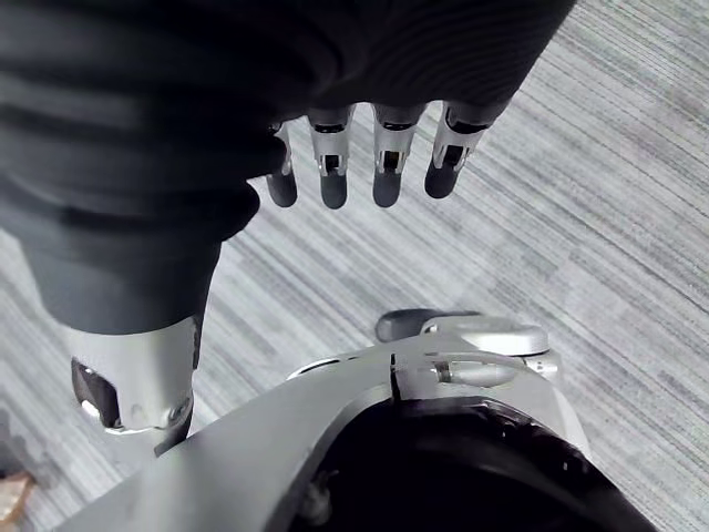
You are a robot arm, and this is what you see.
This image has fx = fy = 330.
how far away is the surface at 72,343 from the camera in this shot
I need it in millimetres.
63 mm.
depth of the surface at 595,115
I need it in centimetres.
50.1 cm.
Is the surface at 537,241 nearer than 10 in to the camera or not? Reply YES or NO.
NO.
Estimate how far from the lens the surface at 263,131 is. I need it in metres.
0.056 m.
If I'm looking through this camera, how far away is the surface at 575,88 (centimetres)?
50.7 cm.
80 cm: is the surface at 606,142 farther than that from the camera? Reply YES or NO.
NO.
